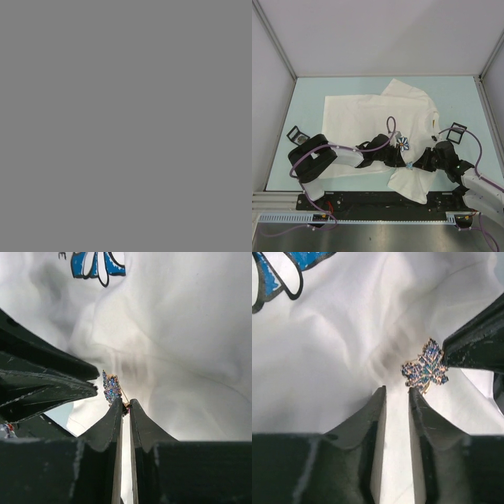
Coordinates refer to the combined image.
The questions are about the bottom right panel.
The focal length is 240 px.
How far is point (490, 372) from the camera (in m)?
0.258
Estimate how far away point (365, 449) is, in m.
0.059
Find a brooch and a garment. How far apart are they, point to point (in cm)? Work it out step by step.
Brooch: at (425, 366), depth ≈ 16.6 cm
Garment: at (342, 375), depth ≈ 13.3 cm
Offset in the image plane ≈ 5.0 cm
Depth offset = 16.6 - 13.3 = 3.3 cm
Total distance = sqrt(offset in the image plane^2 + depth offset^2) = sqrt(5.0^2 + 3.3^2) = 6.0 cm
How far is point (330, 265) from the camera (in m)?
0.126
